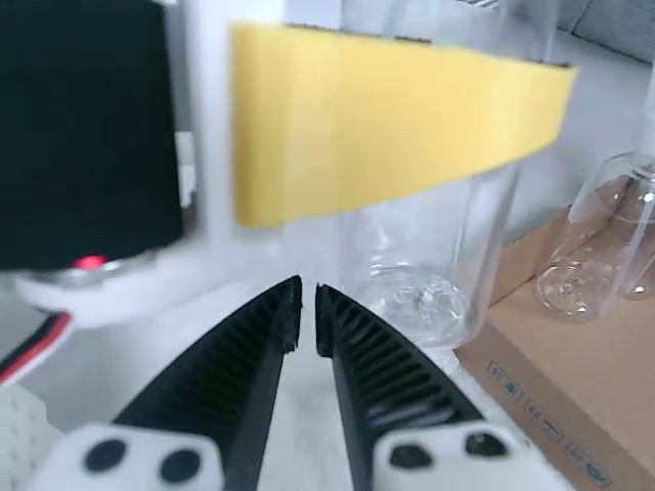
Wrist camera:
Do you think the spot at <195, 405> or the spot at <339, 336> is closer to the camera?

spot at <195, 405>

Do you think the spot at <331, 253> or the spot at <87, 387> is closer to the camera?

spot at <87, 387>

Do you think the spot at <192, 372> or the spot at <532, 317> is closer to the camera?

spot at <192, 372>

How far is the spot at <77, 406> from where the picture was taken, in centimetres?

24.1

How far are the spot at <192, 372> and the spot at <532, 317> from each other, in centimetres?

22.0

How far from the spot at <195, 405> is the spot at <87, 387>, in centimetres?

19.8

